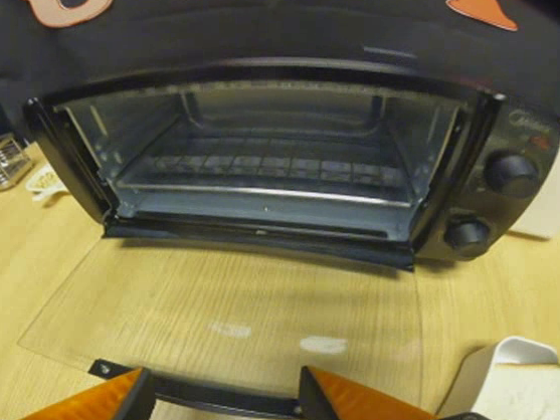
Operator: Say the depth of the point at <248, 181>.
Robot: 317 mm
Operator: Say the depth of the point at <439, 183>.
Robot: 214 mm
Operator: Say the depth of the point at <228, 186>.
Robot: 303 mm
